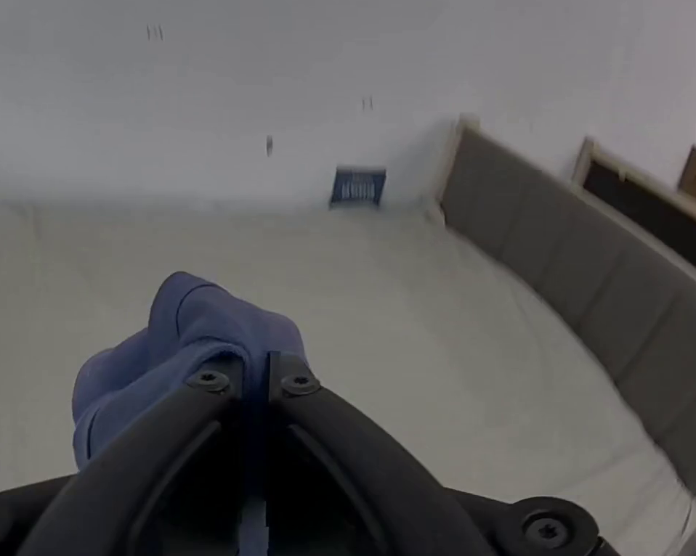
- How far off is the spot at pixel (92, 189) from whoever took this picture in centimeters? No need to be exact.
- 97 centimeters
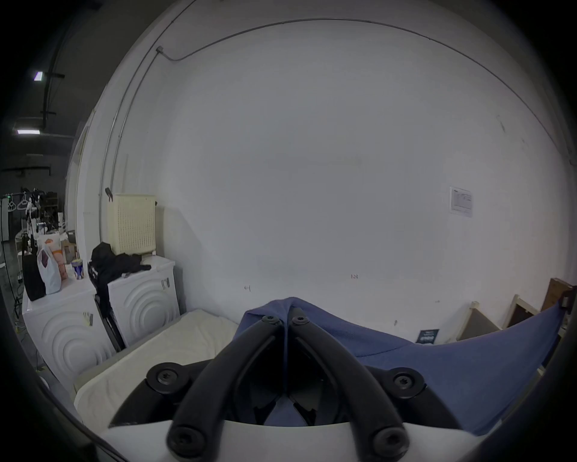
- How far off is the spot at pixel (317, 151) from whoever took this picture in centimeters? No need to be exact.
- 88 centimeters
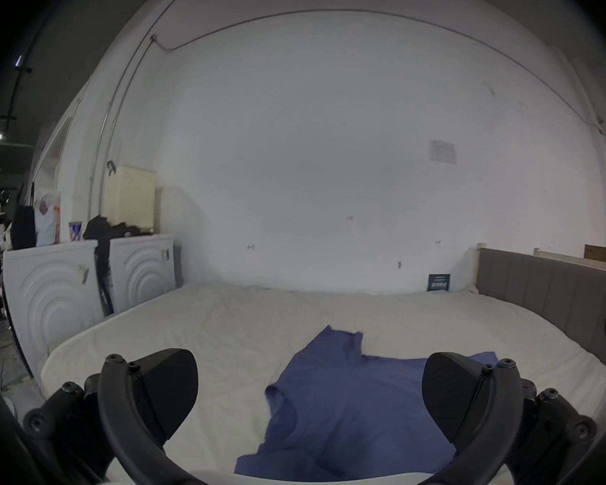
- How far off is the spot at pixel (375, 239) from whoever took this picture in centimeters? No need to be exact.
- 122 centimeters
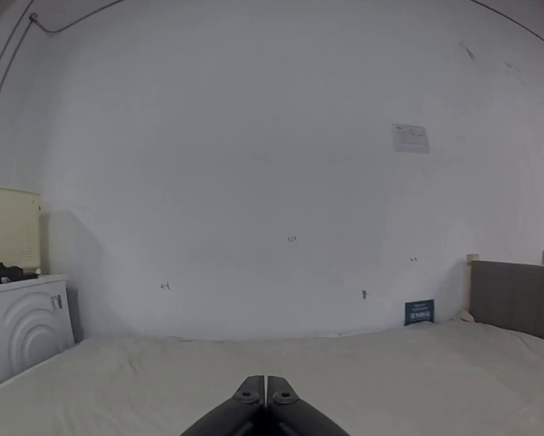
- How far off is the spot at pixel (124, 278) from whoever took this picture in centimeters? No need to be exact.
- 122 centimeters
